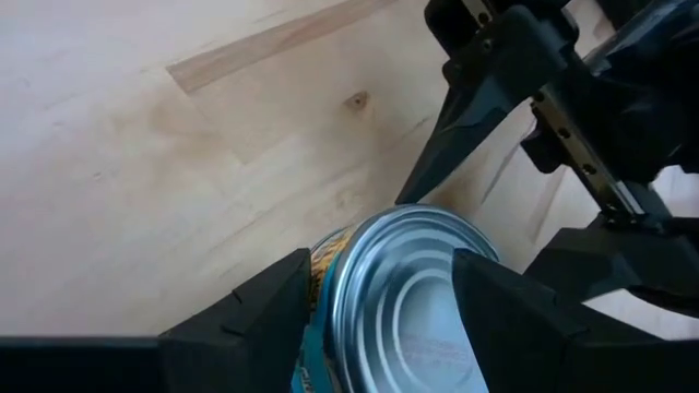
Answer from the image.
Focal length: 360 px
### If I'm looking through this camera, how far away is the tin can seen at (399, 349)?
10.4 centimetres

### Tell me the horizontal and vertical moves to align the end effector with the tin can seen at (399, 349).
Right by 0.4 centimetres; down by 2.2 centimetres

